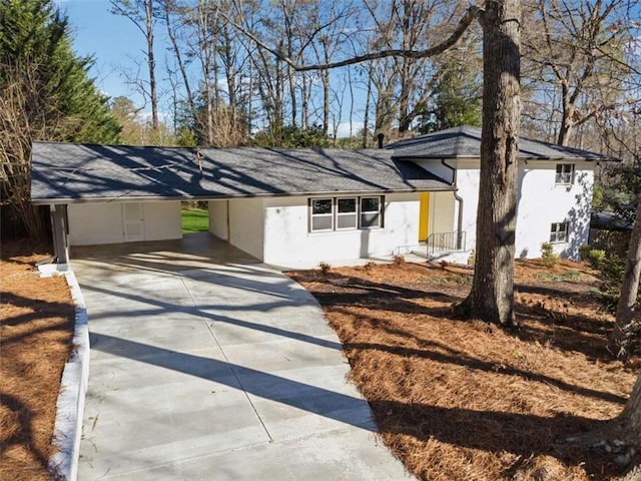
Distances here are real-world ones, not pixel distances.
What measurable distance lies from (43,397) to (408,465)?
3.90 m

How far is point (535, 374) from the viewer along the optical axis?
6379 millimetres

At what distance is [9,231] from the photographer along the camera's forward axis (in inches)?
611

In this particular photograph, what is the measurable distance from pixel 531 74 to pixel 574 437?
2253 cm

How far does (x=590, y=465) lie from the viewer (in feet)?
14.5

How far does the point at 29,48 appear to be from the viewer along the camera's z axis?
18344mm

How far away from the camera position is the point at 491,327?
26.1 feet

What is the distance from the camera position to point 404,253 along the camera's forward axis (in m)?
15.2

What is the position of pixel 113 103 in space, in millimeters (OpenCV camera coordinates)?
(-13037, -8618, 29516)

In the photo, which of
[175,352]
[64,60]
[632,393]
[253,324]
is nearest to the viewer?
[632,393]

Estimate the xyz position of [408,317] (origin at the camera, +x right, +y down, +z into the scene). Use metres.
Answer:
(1.61, 1.41, 8.61)

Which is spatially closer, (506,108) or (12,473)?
(12,473)

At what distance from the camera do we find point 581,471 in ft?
14.2

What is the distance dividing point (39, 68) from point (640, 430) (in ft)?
72.7

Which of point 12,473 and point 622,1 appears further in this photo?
point 622,1

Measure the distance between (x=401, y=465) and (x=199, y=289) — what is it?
7036 millimetres

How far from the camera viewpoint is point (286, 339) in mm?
7805

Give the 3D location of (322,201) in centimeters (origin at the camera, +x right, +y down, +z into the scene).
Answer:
(5, -116, 1412)

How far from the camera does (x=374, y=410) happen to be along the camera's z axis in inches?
222

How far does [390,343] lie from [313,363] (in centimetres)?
128

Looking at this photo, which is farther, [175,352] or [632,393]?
[175,352]

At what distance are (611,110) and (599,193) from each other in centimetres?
1804

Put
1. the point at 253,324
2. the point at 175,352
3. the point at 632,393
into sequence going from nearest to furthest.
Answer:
the point at 632,393 < the point at 175,352 < the point at 253,324
